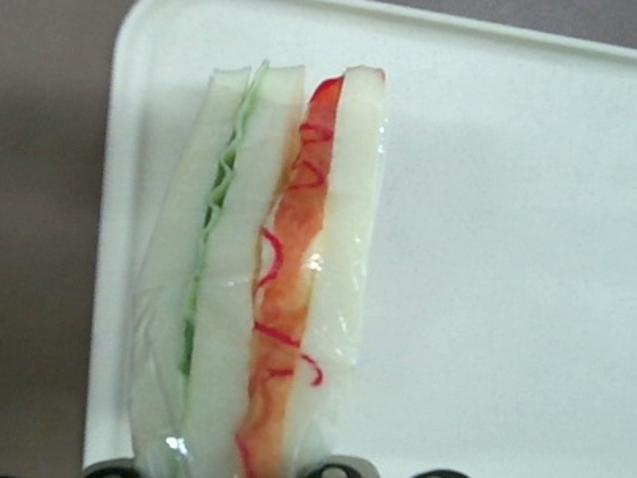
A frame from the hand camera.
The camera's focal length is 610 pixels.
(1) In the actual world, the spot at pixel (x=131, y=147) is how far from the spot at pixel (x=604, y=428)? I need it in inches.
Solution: 9.6
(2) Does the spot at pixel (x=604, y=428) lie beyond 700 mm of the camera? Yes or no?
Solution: No.
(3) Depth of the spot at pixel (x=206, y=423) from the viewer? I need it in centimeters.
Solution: 11.9
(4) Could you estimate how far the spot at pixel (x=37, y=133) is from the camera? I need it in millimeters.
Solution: 244
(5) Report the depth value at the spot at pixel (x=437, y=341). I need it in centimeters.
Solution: 27.0
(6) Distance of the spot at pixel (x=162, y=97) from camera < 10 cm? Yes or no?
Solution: No.
